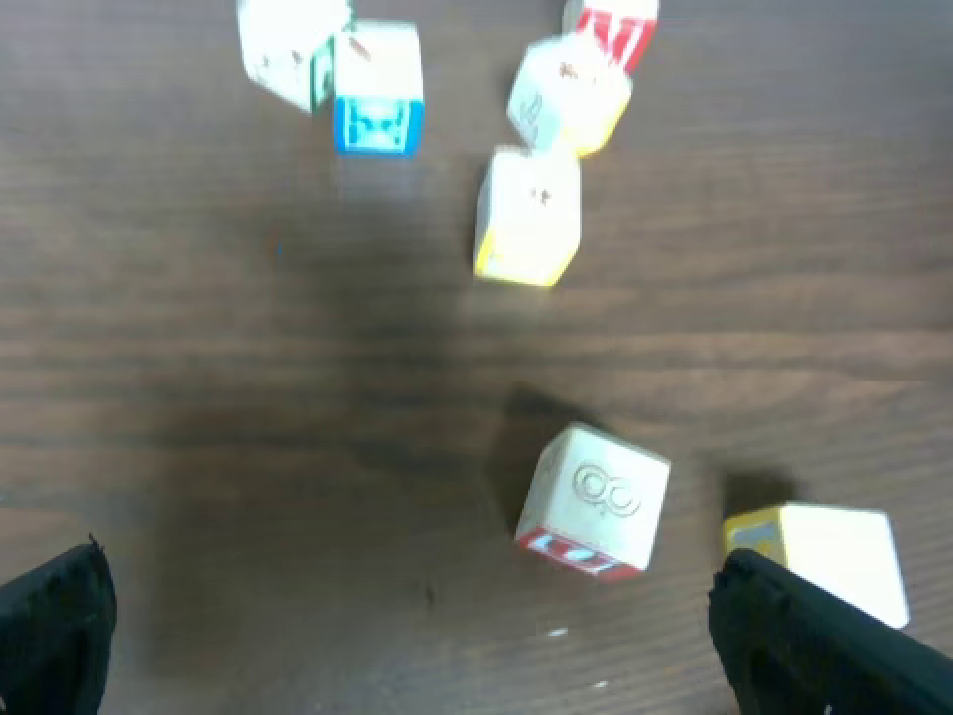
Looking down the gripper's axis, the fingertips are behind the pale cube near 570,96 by 7 in.
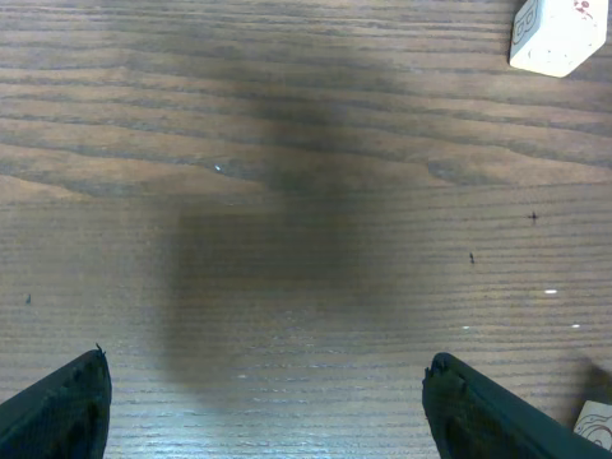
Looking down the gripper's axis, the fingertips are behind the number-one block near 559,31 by 6 in.
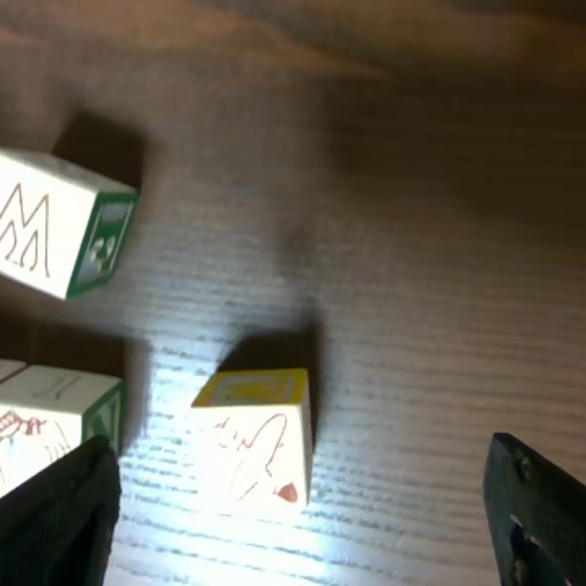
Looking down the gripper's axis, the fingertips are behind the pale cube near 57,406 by 2 in.
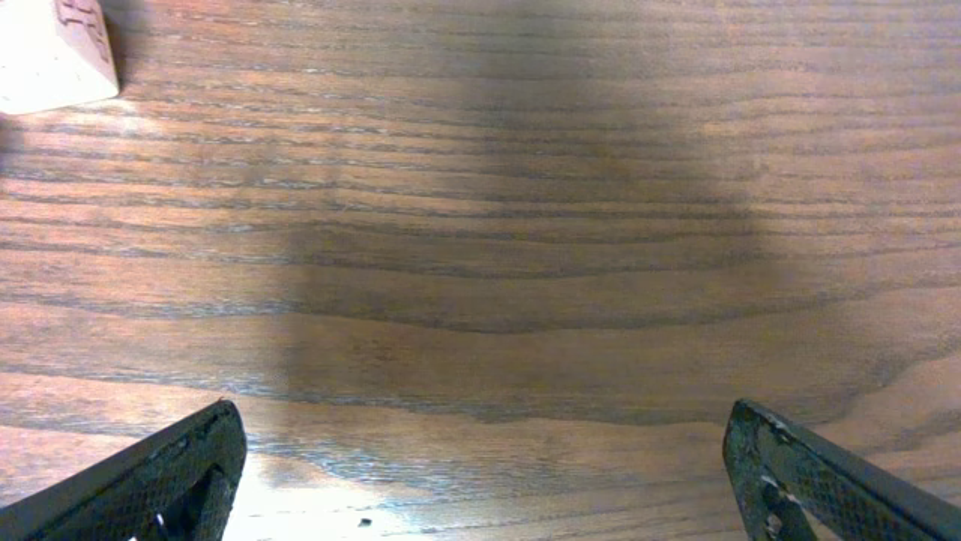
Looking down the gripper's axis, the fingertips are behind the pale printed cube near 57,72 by 3 in.
